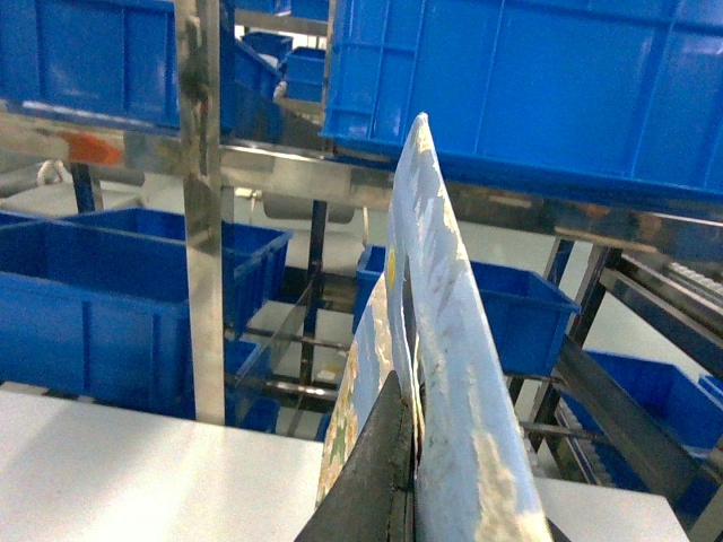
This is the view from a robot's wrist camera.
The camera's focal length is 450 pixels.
what is distance between the surface at 333,516 and the surface at 642,141
Answer in cm. No need to be exact.
43

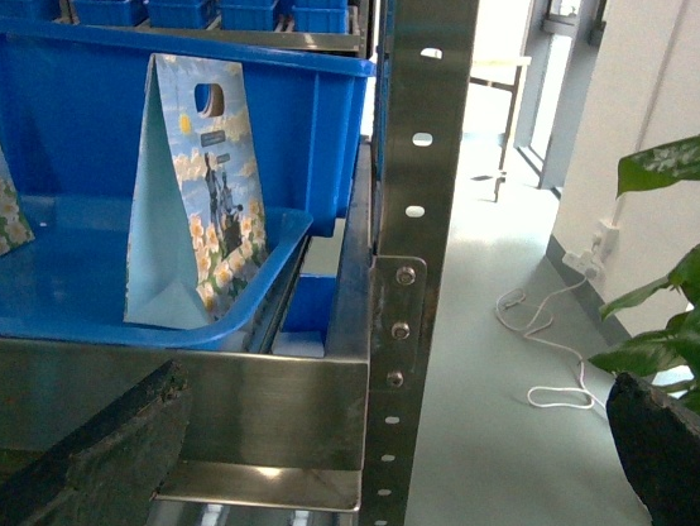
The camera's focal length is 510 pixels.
what is distance between the surface at 167,140 and the surface at 109,501
Answer in cm. No need to be exact.
24

